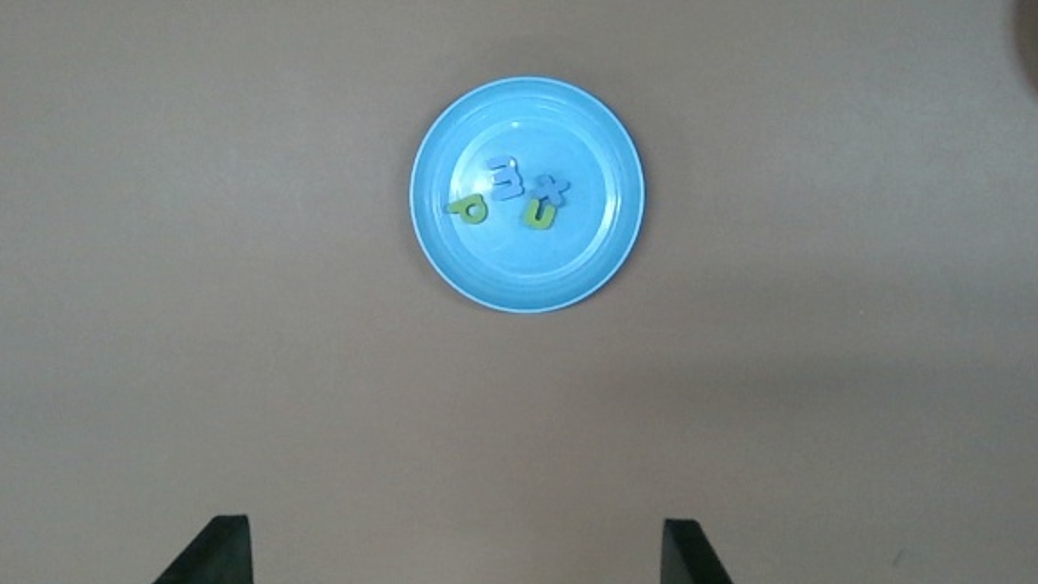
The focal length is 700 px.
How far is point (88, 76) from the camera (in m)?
0.625
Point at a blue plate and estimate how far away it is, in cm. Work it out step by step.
Location: (458, 263)
Opposite edges: (408, 195), (645, 195)
Size in the image = 645 - 408 = 237 px
Real size ~ 20.3 cm
Distance = focal length * real size / size in the image = 700 * 20.3 / 237 = 60.0 cm
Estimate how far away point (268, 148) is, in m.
0.625
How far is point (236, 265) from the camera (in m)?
0.638
